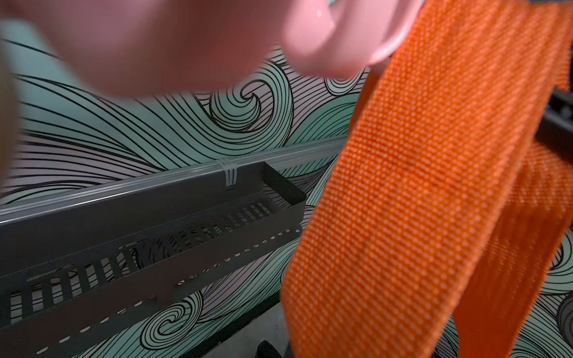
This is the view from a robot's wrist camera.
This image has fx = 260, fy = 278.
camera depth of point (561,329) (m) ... 0.44
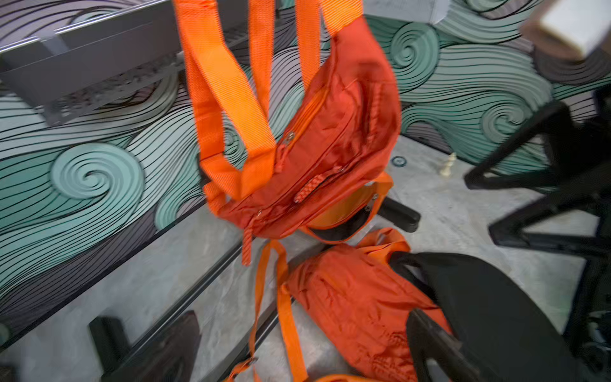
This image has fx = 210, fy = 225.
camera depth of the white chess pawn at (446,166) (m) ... 0.54
